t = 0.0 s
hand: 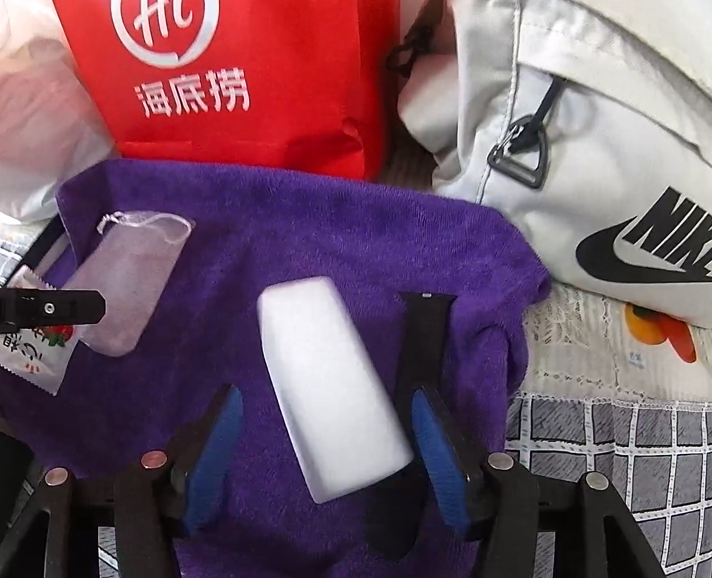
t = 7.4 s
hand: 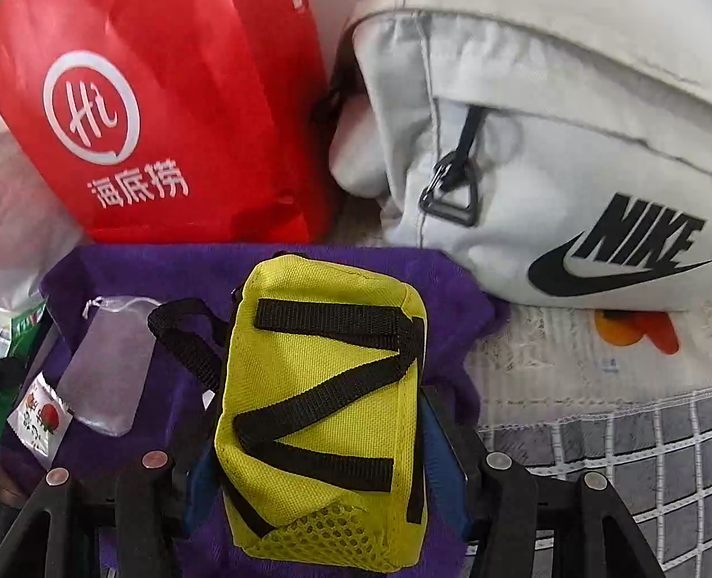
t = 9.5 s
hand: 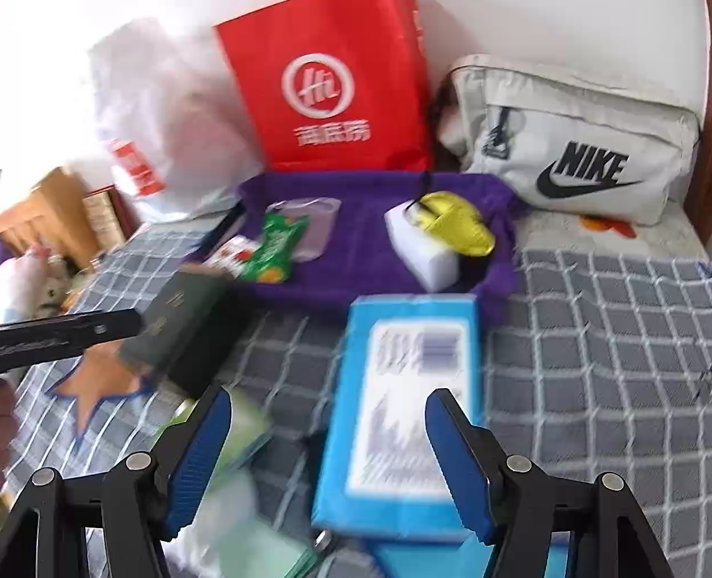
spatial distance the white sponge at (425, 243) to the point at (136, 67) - 0.406 meters
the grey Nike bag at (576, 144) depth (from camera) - 0.305 meters
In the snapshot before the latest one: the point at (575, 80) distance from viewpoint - 0.115 meters
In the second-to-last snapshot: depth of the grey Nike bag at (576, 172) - 0.136 meters
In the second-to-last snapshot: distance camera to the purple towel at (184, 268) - 0.230 meters
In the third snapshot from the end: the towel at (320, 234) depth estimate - 0.212 meters
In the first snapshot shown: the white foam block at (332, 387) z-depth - 0.114 meters
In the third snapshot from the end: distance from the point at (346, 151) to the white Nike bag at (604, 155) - 0.147 meters
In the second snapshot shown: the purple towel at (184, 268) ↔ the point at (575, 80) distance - 0.265 meters
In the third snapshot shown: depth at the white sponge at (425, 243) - 0.294 meters
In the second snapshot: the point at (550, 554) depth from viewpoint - 0.116 meters
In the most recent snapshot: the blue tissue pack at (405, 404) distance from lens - 0.192 meters
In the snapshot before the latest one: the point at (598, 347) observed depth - 0.185 meters
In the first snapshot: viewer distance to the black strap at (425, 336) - 0.176 meters
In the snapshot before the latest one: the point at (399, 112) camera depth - 0.162 meters
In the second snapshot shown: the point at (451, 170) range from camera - 0.166 meters
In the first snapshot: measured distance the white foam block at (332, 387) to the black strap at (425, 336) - 0.076 meters
